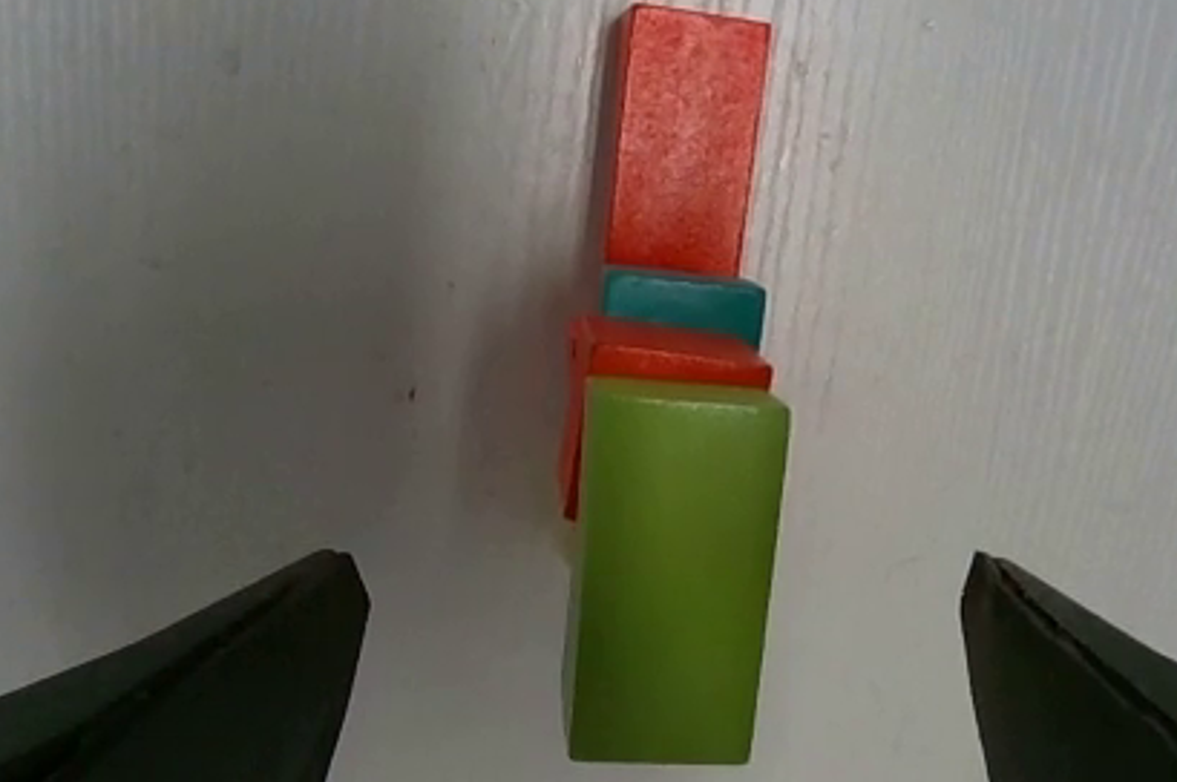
The camera depth at the lime green block is five inches.
The longest visible dimension of the lime green block is two inches.
Edge to edge, the lime green block spans one inch.
The direct distance between the lime green block located at (680, 458) and the red bar located at (692, 70) works out to four inches.
